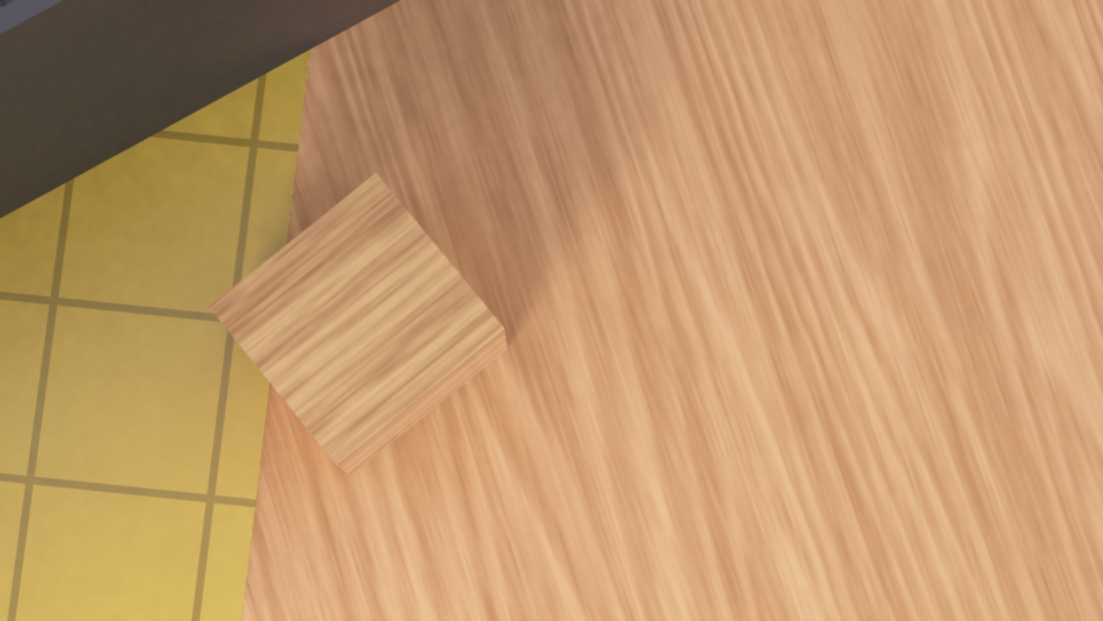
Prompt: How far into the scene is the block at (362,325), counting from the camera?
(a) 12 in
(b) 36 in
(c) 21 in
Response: (c) 21 in

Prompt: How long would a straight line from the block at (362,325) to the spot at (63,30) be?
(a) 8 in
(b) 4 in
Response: (b) 4 in

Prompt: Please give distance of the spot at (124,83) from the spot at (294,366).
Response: 3 in

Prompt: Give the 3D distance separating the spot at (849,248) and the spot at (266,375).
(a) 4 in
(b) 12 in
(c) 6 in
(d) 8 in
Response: (c) 6 in

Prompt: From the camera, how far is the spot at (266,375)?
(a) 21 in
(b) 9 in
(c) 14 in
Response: (a) 21 in

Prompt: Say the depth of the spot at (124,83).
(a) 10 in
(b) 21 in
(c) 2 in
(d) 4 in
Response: (b) 21 in

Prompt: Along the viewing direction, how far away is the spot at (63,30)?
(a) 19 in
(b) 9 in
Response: (a) 19 in

